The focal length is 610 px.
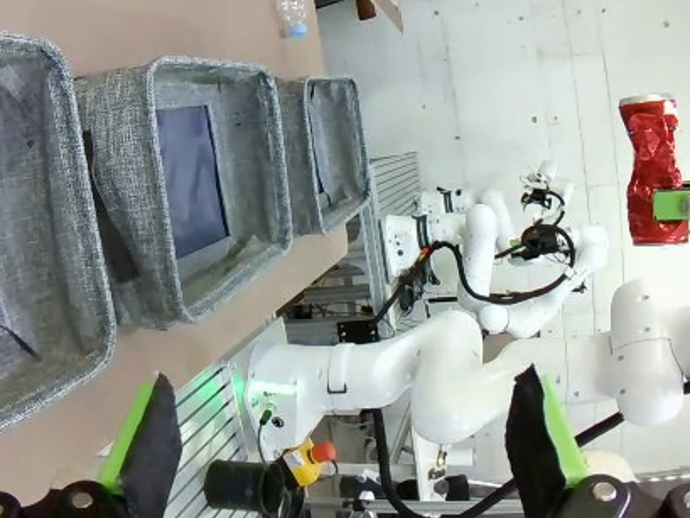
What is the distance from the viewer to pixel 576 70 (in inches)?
130.87

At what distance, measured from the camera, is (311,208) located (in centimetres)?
80.6

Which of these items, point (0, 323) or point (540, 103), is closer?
point (0, 323)

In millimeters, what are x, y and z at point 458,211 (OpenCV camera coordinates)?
(515, -212, 2751)

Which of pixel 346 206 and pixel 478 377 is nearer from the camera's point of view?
pixel 478 377

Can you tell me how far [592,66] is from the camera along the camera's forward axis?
10.797ft

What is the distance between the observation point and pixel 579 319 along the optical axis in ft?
12.106

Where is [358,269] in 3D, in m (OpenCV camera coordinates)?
(0.050, 0.037, 2.222)

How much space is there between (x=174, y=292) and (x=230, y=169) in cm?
28.0

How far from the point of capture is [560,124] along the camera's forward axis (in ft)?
11.276

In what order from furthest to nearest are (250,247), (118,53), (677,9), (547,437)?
(677,9), (250,247), (118,53), (547,437)

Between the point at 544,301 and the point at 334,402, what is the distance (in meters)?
1.217

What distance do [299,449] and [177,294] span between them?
28.24 inches

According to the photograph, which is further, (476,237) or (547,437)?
(476,237)

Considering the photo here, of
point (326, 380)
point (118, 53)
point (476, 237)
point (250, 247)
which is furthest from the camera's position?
point (476, 237)

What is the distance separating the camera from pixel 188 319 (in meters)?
0.488

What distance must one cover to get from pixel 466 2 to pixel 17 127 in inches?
136.48

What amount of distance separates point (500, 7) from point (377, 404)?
9.982 feet

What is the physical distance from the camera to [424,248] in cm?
211.7

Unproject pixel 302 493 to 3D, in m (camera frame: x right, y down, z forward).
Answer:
(-0.079, 0.461, 1.144)

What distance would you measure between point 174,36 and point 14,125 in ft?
0.973

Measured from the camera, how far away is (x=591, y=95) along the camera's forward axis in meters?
3.341

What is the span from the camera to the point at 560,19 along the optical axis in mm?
3266
